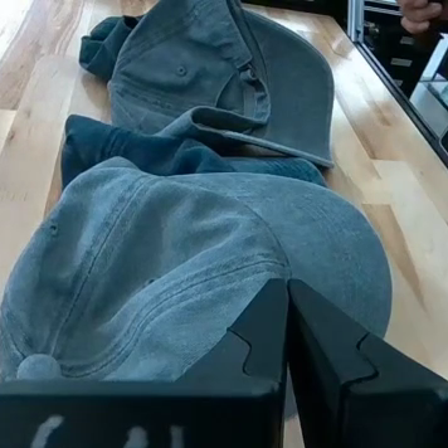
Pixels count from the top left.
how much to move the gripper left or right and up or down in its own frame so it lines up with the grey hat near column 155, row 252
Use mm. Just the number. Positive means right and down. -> (-62, 28)
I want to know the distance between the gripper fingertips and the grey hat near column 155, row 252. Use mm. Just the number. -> 119
